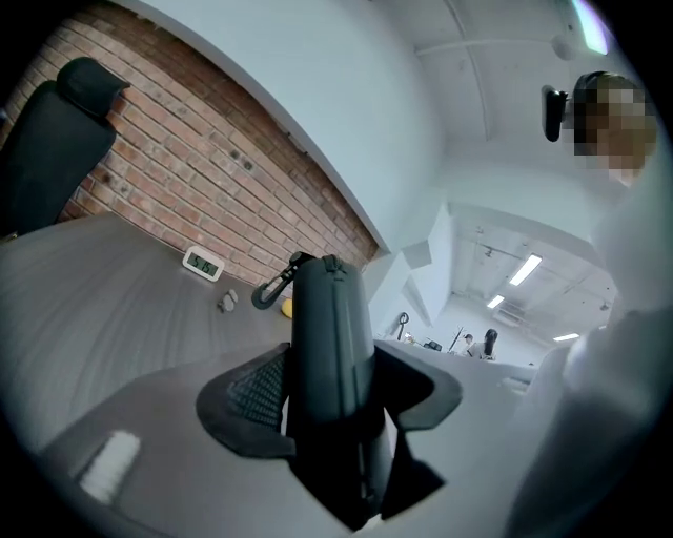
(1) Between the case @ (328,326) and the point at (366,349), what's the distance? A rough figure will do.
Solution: about 25 mm
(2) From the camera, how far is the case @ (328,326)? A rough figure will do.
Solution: about 82 mm
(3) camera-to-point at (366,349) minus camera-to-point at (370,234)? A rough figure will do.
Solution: about -1105 mm
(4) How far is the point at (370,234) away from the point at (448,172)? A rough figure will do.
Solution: about 1202 mm
